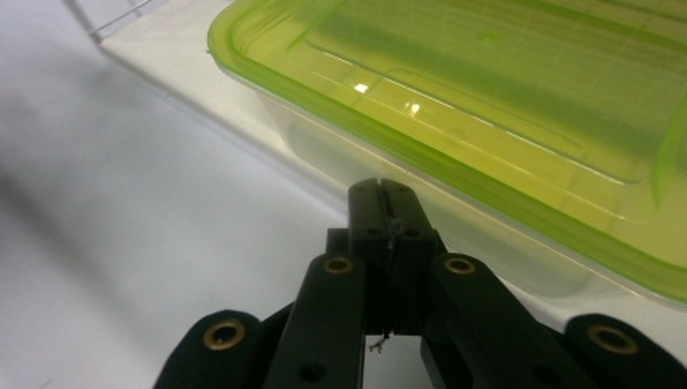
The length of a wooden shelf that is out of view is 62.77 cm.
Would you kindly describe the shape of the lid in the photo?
It looks like a rectangle with rounded corners.
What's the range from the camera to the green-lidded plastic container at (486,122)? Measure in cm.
16.9 cm.
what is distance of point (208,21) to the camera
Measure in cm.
19.7 cm.
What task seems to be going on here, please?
Possibly approaching a lidded container
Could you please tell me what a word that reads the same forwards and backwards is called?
A palindrome
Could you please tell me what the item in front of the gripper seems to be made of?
It seems to be made of translucent plastic.
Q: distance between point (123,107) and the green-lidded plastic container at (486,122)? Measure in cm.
18.6 cm.
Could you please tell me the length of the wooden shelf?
The wooden shelf is 62.77 cm long.
